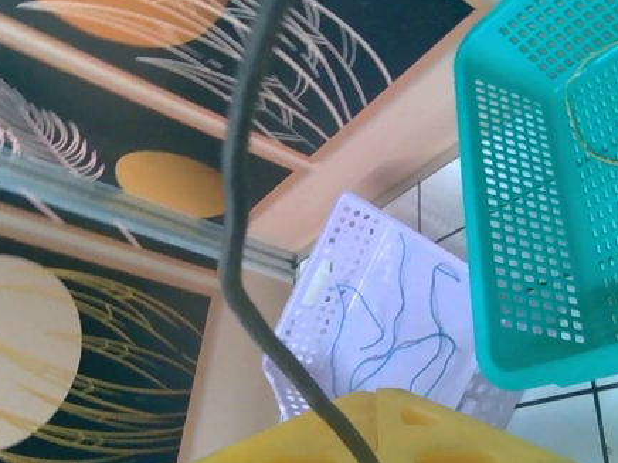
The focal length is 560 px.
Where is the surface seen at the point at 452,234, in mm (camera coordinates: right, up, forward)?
(162, -3, 617)

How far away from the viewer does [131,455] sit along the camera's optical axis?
785mm

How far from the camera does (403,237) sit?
0.66 metres

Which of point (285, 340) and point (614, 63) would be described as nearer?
point (614, 63)

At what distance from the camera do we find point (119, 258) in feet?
2.88

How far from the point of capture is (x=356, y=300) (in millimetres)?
738

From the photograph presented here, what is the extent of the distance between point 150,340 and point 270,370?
234mm

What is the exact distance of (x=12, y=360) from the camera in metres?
0.76

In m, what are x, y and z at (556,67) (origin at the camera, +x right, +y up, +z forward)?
(0.241, 0.161, 0.520)

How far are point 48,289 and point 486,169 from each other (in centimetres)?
63.1

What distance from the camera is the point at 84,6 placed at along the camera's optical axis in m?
0.58

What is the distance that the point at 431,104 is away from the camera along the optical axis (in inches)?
25.17

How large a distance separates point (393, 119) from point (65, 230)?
50.8 centimetres

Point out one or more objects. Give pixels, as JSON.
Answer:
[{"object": "black cable", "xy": [234, 152]}]

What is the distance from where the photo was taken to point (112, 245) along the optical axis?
87.9 cm

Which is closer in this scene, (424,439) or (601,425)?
(424,439)

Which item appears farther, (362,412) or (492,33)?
(492,33)

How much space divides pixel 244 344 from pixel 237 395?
8.1 centimetres
